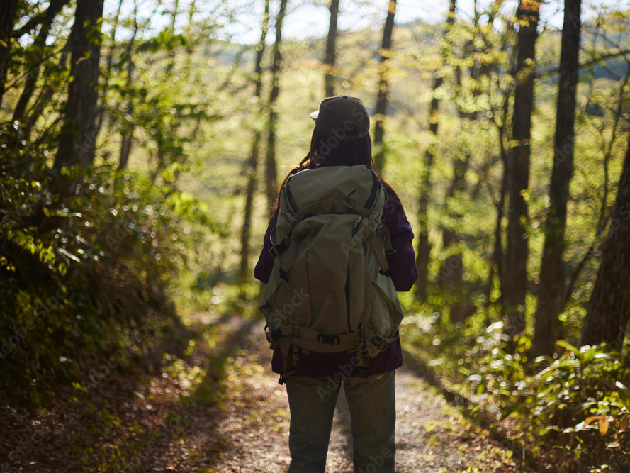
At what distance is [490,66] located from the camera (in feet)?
26.5

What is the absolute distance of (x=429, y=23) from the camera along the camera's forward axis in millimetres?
11383

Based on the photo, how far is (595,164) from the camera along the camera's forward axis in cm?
1087

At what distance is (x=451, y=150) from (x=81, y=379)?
9.52 meters

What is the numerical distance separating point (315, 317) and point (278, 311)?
171 mm

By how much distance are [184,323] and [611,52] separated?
24.4 ft

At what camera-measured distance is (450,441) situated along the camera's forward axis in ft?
13.2

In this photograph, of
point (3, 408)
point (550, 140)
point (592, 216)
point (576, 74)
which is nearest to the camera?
point (3, 408)

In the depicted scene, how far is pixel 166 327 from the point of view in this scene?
630 cm

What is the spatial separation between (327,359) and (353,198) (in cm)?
70

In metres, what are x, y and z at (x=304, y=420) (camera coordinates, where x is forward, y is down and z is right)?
(2.02, 0.80, -0.05)

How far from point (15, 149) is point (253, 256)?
17.0 m

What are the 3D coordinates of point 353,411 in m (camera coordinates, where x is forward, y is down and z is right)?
(2.08, 0.79, 0.17)

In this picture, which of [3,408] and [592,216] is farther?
[592,216]

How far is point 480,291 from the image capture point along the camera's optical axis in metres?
20.7

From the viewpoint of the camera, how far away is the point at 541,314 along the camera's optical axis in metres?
5.55

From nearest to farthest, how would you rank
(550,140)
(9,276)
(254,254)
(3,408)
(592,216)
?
(3,408) < (9,276) < (592,216) < (550,140) < (254,254)

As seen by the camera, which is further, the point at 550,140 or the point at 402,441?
the point at 550,140

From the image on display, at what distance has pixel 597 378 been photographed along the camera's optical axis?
137 inches

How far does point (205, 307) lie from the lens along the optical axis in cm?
1218

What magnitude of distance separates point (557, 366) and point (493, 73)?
543 centimetres

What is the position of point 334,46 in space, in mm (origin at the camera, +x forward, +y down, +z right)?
(14367, -5894, 608)
